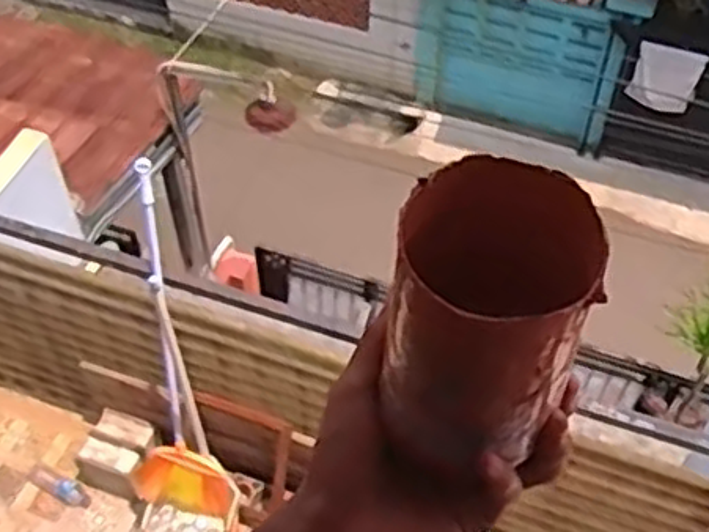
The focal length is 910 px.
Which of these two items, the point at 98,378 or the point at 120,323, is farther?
the point at 98,378

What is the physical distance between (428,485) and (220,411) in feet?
7.274

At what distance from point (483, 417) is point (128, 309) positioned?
2219 millimetres

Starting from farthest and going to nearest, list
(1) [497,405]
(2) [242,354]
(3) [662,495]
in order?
1. (2) [242,354]
2. (3) [662,495]
3. (1) [497,405]

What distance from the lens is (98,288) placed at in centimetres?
250.3

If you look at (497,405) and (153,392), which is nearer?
(497,405)

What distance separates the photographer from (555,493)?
93.24 inches

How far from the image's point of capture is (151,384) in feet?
9.153

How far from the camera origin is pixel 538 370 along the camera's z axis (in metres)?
0.363

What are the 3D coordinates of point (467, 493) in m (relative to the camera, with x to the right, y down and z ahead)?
(0.052, 0.105, 0.419)

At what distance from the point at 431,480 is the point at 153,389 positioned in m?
2.481

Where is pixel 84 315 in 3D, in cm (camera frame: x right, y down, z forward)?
(-75.4, 13.8, 257.2)

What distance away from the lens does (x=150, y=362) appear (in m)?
2.684

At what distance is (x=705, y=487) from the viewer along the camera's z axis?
205.9 centimetres

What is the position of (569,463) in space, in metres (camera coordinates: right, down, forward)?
(0.528, 0.484, 2.228)

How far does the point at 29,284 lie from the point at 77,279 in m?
0.142

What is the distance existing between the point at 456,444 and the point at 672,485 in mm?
1902

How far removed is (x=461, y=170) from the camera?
384mm

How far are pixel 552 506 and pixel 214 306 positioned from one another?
3.400 ft

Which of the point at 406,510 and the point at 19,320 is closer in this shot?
the point at 406,510

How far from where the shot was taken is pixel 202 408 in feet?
8.458

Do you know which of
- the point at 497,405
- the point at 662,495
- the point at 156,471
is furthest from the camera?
the point at 156,471

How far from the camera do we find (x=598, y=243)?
362 millimetres
